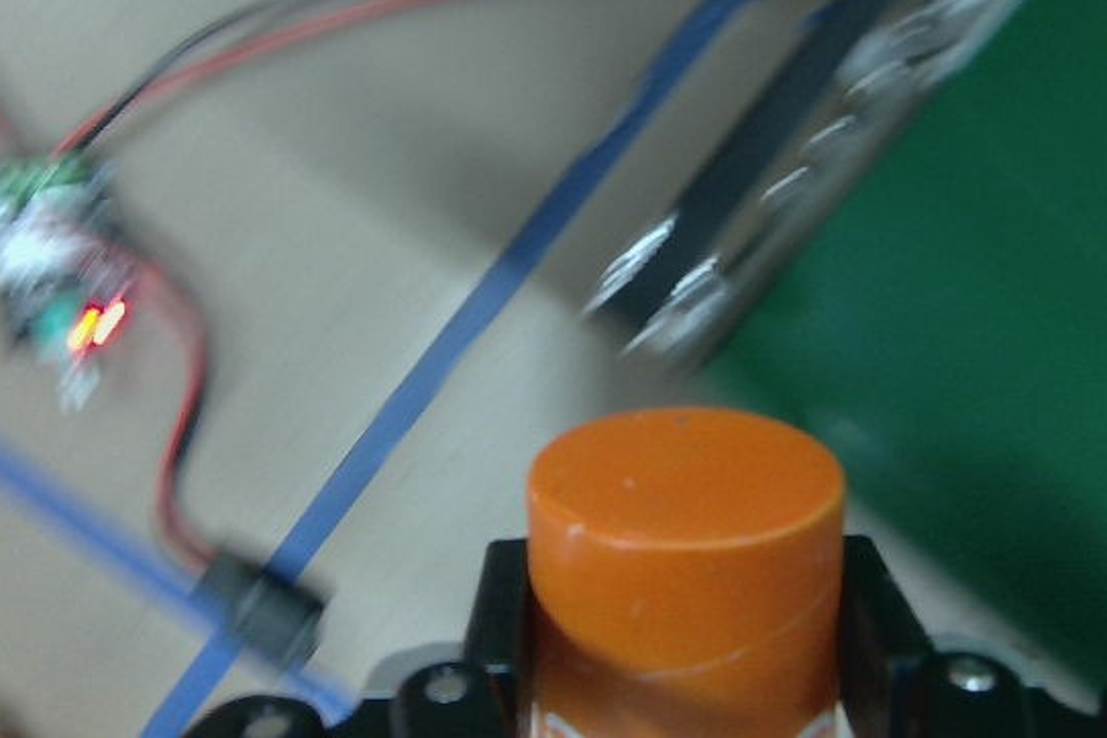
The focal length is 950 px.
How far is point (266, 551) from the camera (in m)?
0.29
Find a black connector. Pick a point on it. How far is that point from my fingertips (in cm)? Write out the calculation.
Where the fingertips would meet: at (676, 591), depth ≈ 16.0 cm
Black connector: at (274, 614), depth ≈ 28.8 cm
Ahead = object depth - fingertip depth = 28.8 - 16.0 = 12.8 cm
Right of the fingertips ≈ -11.3 cm
Down from the fingertips ≈ 5.3 cm
Distance = sqrt(ahead^2 + right^2 + down^2) = sqrt(12.8^2 + (-11.3)^2 + 5.3^2) = 17.9 cm
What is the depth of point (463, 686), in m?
0.11
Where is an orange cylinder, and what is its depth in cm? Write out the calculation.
Position in the image: (686, 524)
Opposite edges: (531, 572), (838, 572)
Size in the image = 838 - 531 = 307 px
Real size ≈ 4.0 cm
Distance from the camera = focal length * real size / size in the image = 950 * 4.0 / 307 = 12.4 cm
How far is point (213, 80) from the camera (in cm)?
27.2
